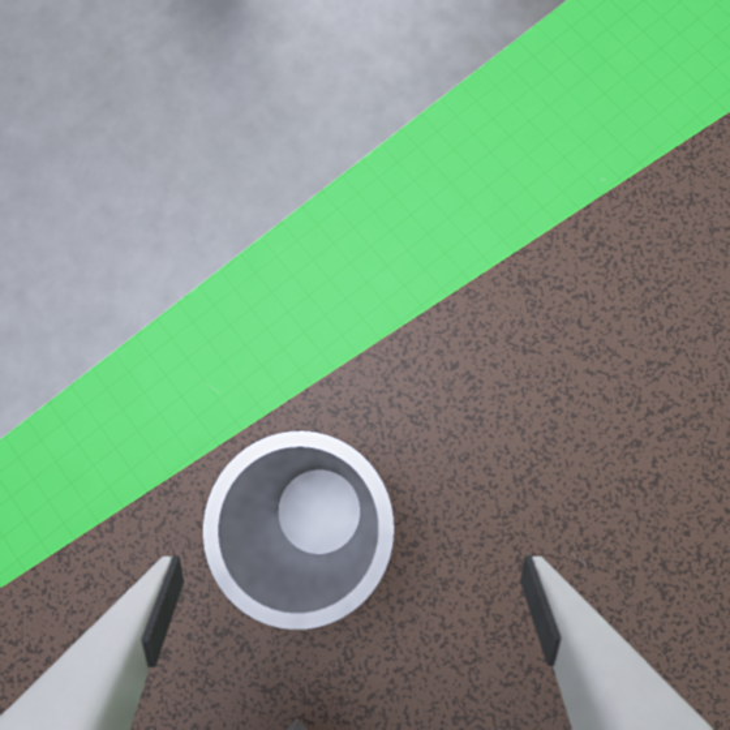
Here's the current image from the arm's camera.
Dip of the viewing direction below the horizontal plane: 80 degrees
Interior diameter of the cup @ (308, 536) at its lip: 4.6 cm
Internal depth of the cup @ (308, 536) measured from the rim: 5.1 cm
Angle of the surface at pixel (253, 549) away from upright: 9 degrees
